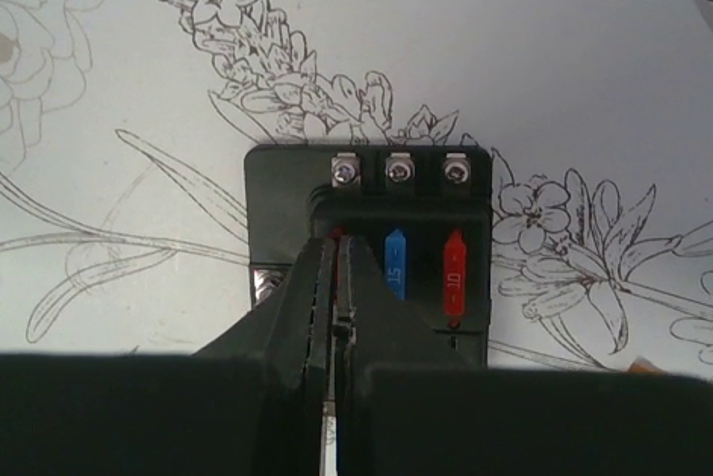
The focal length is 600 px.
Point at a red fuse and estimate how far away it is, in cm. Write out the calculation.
Location: (453, 246)
Edge pixels: (454, 231), (454, 319)
Size in the image = 319 - 231 = 88 px
Physical size ≈ 2.4 cm
Distance from the camera = focal length * physical size / size in the image = 600 * 2.4 / 88 = 16.4 cm
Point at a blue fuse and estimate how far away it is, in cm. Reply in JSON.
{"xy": [395, 238], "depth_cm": 15.7}
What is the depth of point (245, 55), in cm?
17.0
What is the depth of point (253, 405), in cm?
3.9
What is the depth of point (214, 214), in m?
0.18
